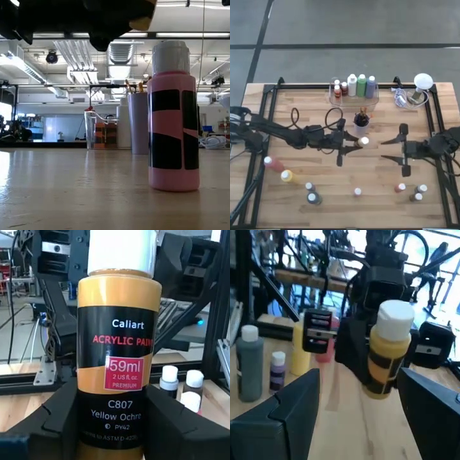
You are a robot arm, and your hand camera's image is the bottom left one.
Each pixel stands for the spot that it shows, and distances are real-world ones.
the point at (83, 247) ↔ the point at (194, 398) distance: 10.3 inches.
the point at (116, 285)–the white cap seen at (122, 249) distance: 0.5 inches.
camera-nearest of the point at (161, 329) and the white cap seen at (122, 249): The white cap seen at (122, 249).
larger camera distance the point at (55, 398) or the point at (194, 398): The point at (194, 398).
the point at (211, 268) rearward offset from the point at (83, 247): 1.7 inches.
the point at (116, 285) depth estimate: 3.0 inches.
